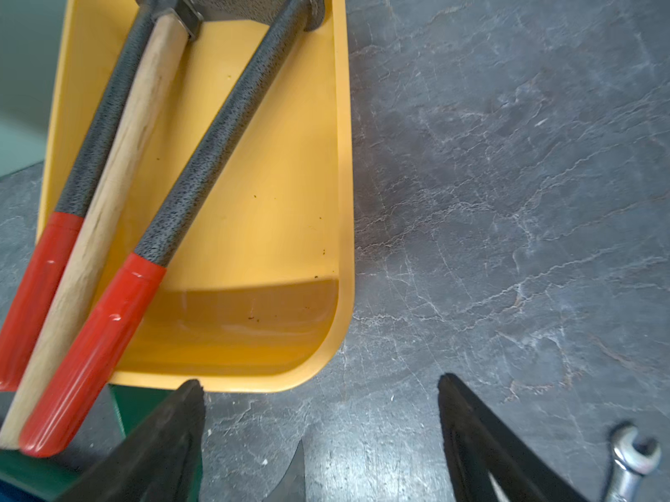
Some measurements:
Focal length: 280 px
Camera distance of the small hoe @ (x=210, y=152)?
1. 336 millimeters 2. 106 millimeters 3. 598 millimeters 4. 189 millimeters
4.
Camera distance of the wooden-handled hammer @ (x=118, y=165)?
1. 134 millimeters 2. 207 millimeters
2.
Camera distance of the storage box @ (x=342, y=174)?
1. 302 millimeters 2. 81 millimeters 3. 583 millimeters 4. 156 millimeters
4.
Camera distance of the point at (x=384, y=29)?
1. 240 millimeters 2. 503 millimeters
1.
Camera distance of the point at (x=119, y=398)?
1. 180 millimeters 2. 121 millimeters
1.
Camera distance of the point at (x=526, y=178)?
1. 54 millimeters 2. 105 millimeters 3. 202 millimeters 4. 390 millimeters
3.
